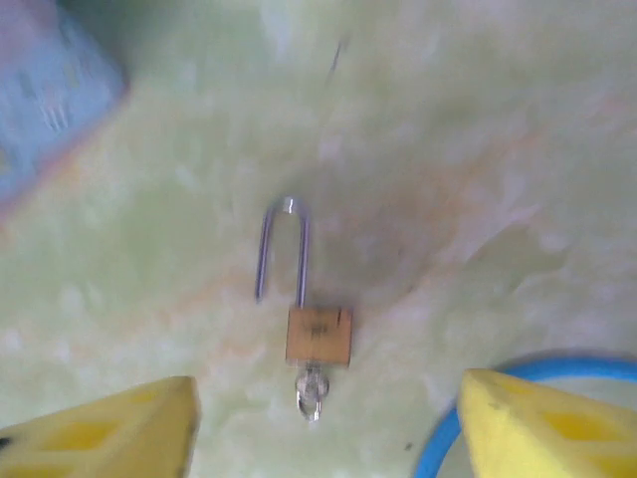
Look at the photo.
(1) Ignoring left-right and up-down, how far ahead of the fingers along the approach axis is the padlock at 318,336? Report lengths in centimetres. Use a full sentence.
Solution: The remaining forward travel before the fingers are even with the padlock at 318,336 is 7.4 centimetres.
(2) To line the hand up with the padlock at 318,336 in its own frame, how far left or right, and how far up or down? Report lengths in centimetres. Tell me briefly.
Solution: Shift 0.3 centimetres left and 4.2 centimetres down.
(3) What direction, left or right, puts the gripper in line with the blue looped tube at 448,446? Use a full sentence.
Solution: The side of the gripper that the blue looped tube at 448,446 is on is the right.
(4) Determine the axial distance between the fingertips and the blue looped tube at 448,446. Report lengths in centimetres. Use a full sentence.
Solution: For the fingertips to be even with the blue looped tube at 448,446, the arm must advance 4.8 centimetres.
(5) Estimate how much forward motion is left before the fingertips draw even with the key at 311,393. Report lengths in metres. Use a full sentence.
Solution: The forward offset of the key at 311,393 from the gripper's fingertips along the approach axis is 0.068 metres.
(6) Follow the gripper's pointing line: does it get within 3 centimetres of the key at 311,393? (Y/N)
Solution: N
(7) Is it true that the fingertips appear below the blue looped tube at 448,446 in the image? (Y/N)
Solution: N.
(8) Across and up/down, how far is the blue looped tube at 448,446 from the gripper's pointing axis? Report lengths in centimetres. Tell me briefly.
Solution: It's 5.5 centimetres right and 8.3 centimetres down.
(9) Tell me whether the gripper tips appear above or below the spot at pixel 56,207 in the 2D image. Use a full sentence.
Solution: In the 2D image, the gripper tips are below the spot at pixel 56,207.
